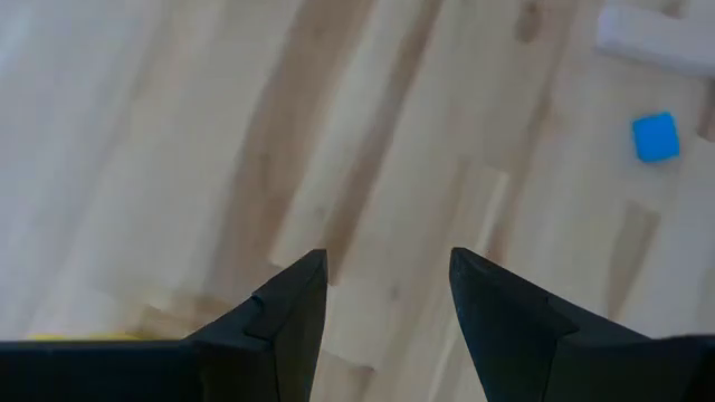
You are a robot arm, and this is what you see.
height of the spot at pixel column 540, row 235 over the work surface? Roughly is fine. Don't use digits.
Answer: zero centimetres
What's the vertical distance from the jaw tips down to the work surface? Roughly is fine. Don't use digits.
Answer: twelve centimetres
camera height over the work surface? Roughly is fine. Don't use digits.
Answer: twenty-three centimetres
